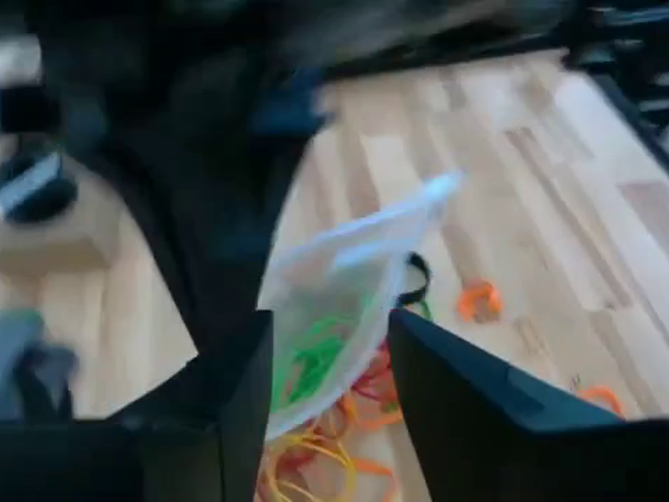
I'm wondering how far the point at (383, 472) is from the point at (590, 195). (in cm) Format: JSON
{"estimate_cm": 31.6}
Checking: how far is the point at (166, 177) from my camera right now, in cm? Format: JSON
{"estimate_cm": 11.2}
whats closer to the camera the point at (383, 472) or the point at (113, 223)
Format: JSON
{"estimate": "point at (383, 472)"}
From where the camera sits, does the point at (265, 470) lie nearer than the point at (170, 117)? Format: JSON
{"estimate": false}
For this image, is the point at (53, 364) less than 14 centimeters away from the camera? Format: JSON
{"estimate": false}
